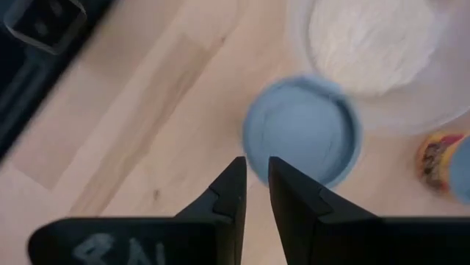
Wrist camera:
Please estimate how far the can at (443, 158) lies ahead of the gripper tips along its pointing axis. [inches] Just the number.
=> 3.0
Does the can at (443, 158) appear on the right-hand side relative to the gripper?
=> yes
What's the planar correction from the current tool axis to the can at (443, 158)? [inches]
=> right by 6.3; down by 1.3
